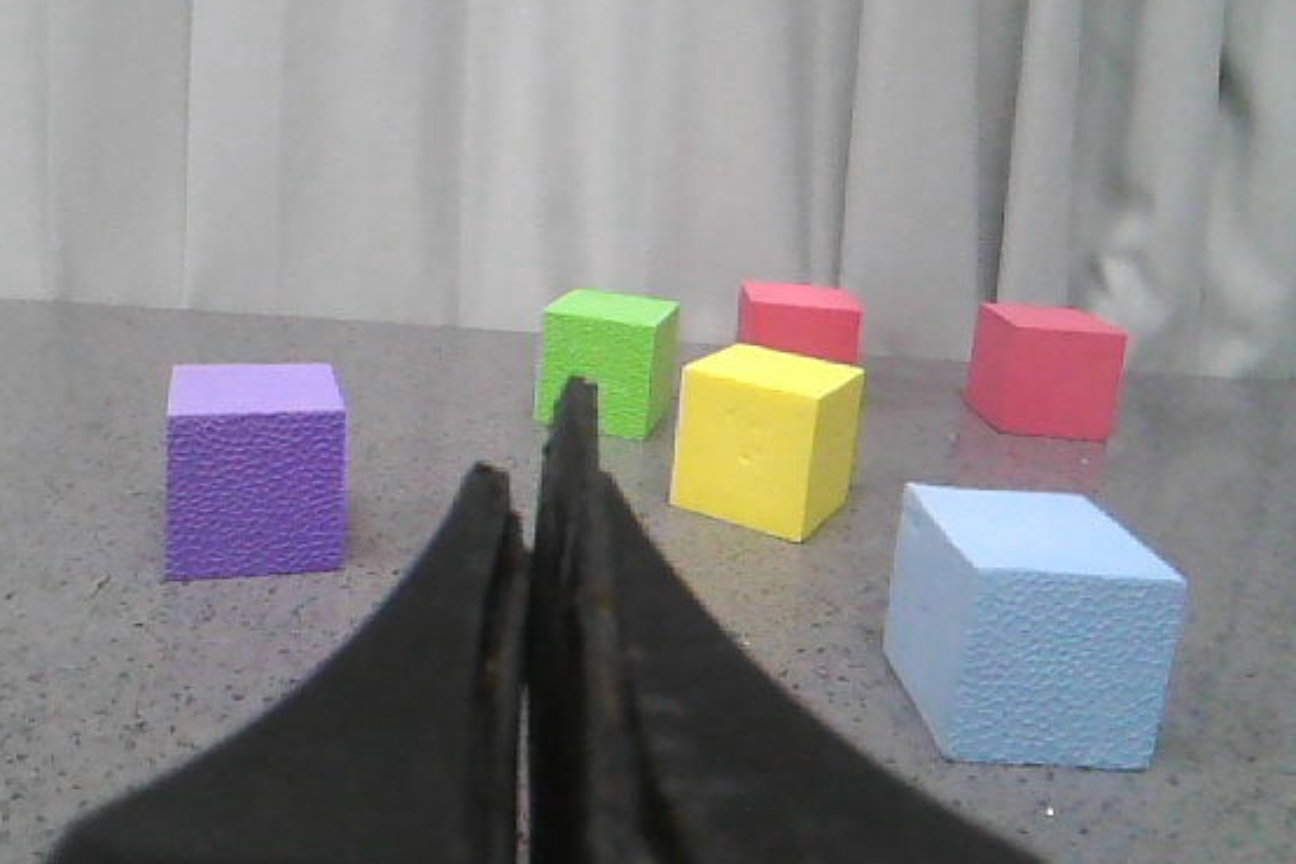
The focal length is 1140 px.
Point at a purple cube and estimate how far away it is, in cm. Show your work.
Location: (255, 430)
Opposite edges: (255, 365), (255, 573)
Span in the image = 573 - 365 = 208 px
Physical span ~ 7.8 cm
Distance = focal length * physical span / span in the image = 1140 * 7.8 / 208 = 42.8 cm
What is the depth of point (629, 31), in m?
0.748
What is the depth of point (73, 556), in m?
0.411
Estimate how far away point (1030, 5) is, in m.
0.739
